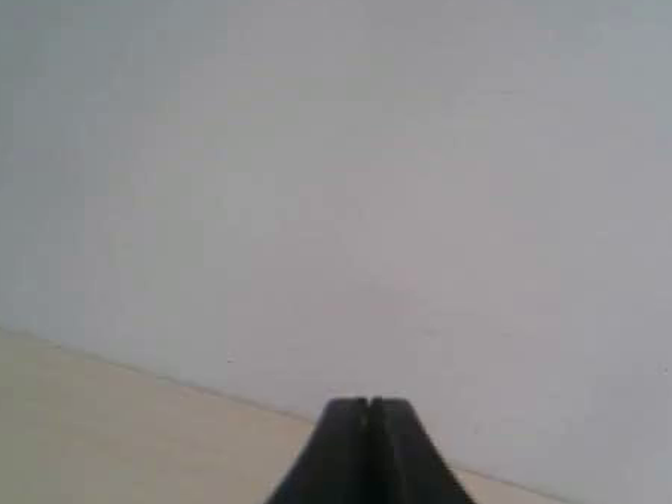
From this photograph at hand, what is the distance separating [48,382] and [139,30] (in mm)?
315

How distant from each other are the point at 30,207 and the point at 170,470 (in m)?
0.29

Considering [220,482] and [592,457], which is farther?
[592,457]

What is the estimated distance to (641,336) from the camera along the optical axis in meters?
0.70

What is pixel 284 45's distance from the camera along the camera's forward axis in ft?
2.10

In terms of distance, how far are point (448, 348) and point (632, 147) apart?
253 mm

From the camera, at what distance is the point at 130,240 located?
2.293 ft

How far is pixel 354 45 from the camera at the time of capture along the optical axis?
636 millimetres

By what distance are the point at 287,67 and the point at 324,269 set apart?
0.19m

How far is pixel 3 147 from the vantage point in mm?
680

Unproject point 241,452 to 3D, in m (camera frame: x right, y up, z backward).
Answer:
(-0.082, -0.174, -0.640)

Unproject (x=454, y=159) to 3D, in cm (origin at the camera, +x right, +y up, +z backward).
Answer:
(10.7, 8.4, -66.0)

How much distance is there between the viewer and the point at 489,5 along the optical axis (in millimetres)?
621

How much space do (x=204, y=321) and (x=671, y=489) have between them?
1.665 ft

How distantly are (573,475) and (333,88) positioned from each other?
46.0 cm

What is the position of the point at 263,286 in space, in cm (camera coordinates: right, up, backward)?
(-6.9, -3.3, -70.5)

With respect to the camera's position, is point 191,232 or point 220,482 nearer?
point 220,482

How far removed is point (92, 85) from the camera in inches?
25.96

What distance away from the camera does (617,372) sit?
71.3 cm

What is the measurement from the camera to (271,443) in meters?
0.67
